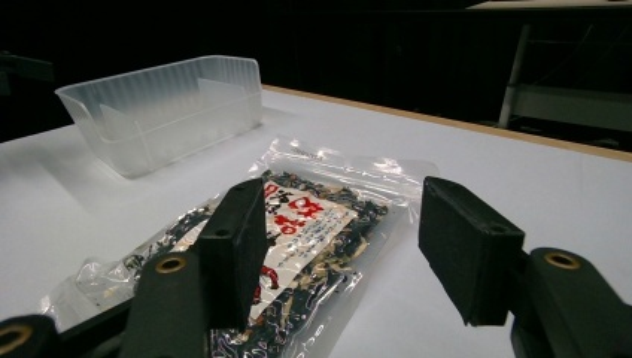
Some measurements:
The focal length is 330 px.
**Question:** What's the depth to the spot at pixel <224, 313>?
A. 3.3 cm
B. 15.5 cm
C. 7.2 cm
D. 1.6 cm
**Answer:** C

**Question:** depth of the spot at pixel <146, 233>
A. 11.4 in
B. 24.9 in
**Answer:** A

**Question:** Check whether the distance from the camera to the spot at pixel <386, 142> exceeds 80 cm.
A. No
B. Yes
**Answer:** A

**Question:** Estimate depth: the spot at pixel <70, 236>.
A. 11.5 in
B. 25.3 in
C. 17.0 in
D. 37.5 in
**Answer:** A

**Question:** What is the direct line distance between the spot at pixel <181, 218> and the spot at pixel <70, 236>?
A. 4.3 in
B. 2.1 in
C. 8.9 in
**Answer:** A

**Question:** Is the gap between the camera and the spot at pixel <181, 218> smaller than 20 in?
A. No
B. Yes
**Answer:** B

